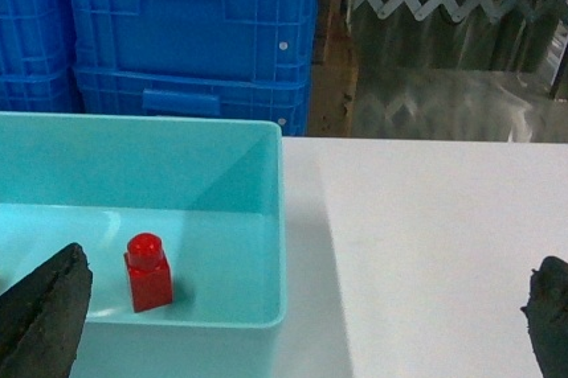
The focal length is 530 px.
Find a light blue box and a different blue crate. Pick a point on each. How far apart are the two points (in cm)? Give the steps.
Light blue box: at (39, 183), depth ~ 50.9 cm
Different blue crate: at (180, 13), depth ~ 65.5 cm
Difference in the image plane ~ 23.2 cm
Depth difference = 65.5 - 50.9 = 14.6 cm
Total distance = sqrt(difference in the image plane**2 + depth difference**2) = sqrt(23.2**2 + 14.6**2) = 27.4 cm
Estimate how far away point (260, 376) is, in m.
0.306
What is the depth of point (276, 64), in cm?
67.4
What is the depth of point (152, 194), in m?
0.511
